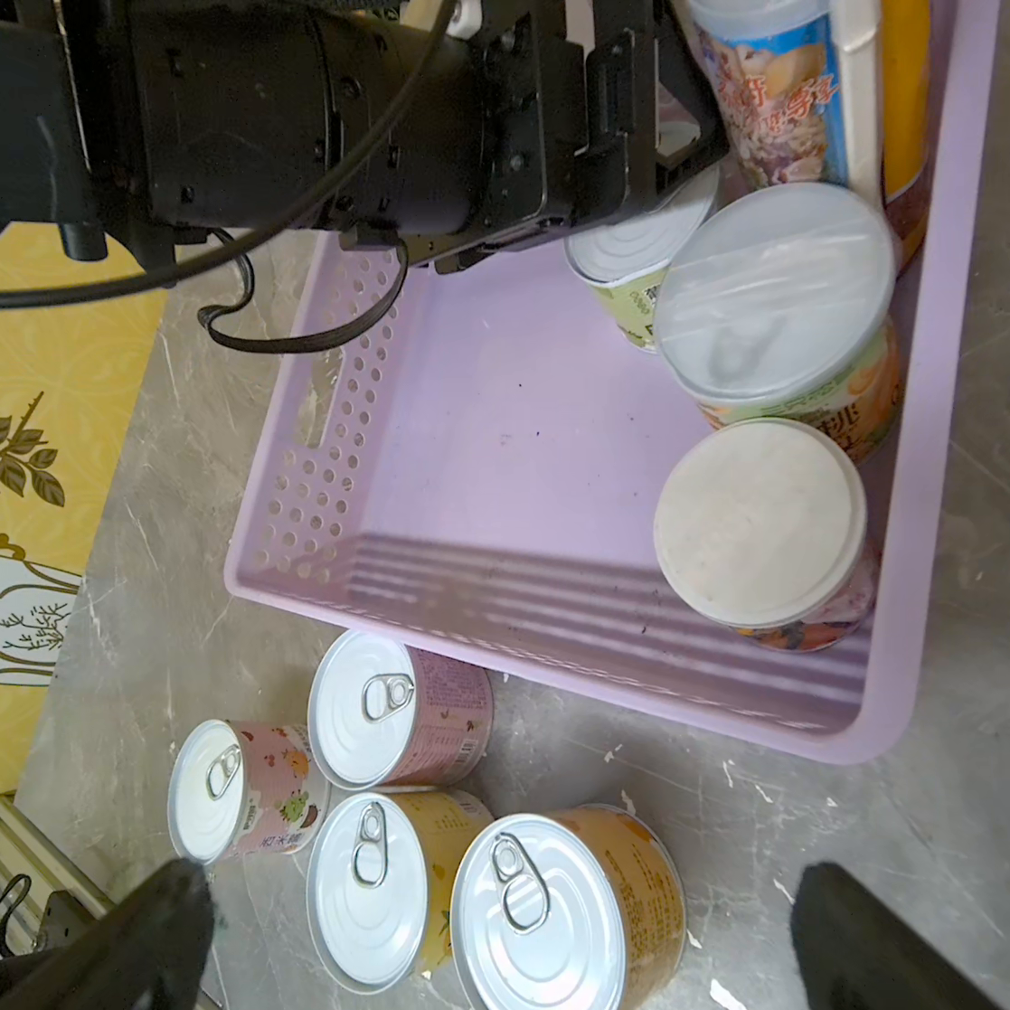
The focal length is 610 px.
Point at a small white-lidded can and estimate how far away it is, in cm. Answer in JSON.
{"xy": [402, 706], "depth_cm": 28.9}
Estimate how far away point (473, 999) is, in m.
0.231
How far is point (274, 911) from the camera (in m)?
0.387
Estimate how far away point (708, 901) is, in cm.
24.9
